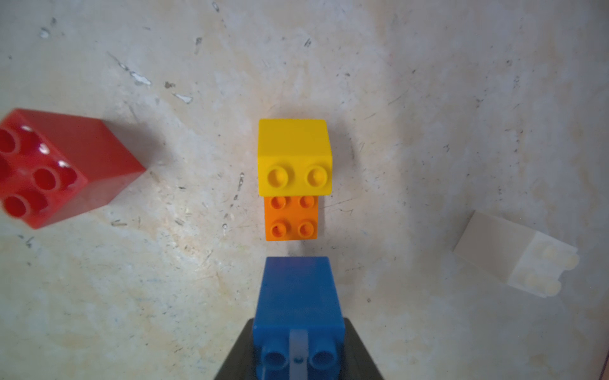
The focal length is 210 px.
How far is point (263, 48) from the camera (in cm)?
11.0
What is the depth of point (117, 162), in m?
0.103
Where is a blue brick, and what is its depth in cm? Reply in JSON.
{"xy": [299, 305], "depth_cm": 7.8}
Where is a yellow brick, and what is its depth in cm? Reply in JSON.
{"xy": [295, 151], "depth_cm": 8.9}
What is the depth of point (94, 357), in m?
0.147
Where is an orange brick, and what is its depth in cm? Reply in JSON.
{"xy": [290, 212], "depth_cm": 11.7}
